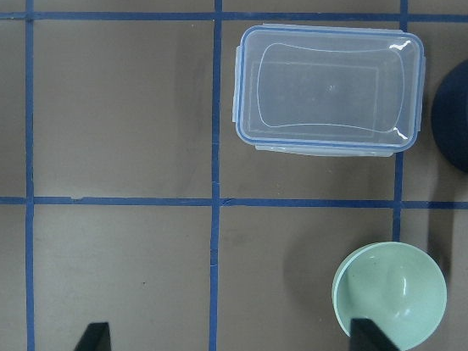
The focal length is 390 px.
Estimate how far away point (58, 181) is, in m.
0.518
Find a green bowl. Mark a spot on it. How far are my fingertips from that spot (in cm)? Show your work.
Where the fingertips would meet: pixel (228, 332), depth ≈ 16.0 cm
Green bowl: pixel (389, 284), depth ≈ 51.5 cm
Ahead = object depth - fingertip depth = 51.5 - 16.0 = 35.5 cm
Right of the fingertips ≈ 23.6 cm
Down from the fingertips ≈ 7.1 cm
Straight-line distance = √(ahead² + right² + down²) = √(35.5² + 23.6² + 7.1²) = 43.2 cm
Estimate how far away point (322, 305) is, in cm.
52.3
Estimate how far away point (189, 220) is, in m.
0.519
